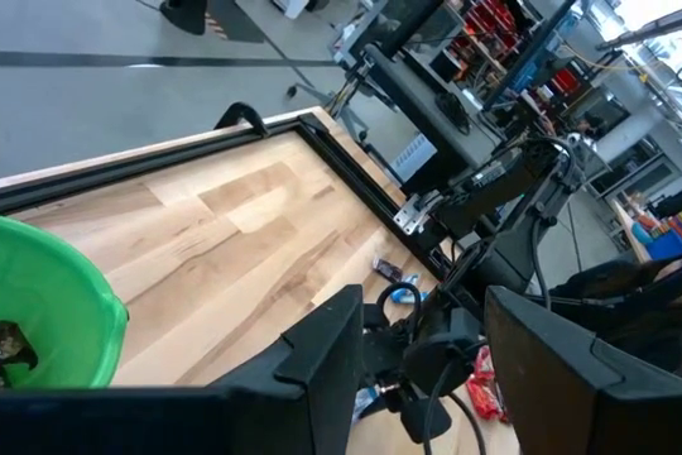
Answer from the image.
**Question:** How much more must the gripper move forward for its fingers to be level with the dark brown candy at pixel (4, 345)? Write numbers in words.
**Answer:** Fifteen centimetres

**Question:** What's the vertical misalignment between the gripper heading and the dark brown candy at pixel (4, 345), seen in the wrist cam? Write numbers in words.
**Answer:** Twelve centimetres down

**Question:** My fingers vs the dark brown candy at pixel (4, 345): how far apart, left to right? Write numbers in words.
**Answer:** Twenty-nine centimetres left

